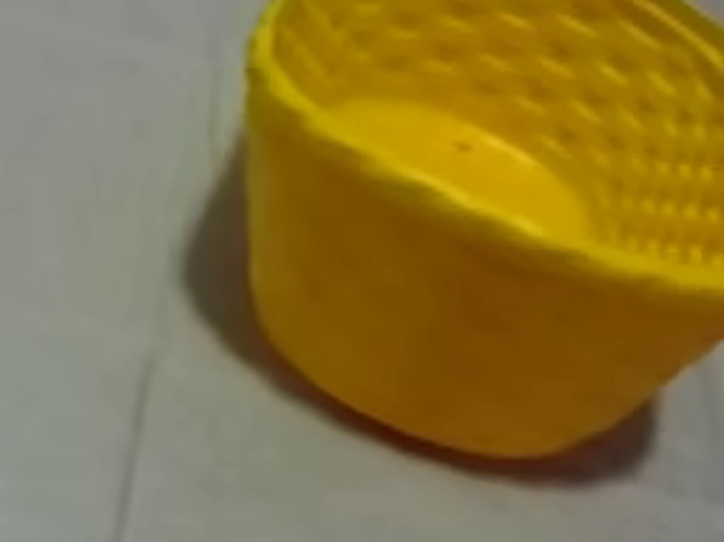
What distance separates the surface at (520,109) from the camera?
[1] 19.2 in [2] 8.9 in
1
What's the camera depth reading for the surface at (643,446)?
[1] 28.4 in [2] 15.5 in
2
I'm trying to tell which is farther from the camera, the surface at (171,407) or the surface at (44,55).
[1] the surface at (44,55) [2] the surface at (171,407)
1
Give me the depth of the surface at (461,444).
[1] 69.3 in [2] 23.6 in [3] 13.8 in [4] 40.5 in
3
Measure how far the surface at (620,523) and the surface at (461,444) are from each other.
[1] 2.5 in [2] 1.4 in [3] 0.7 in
1
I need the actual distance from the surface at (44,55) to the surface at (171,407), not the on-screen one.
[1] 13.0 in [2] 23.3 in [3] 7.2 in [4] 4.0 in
3
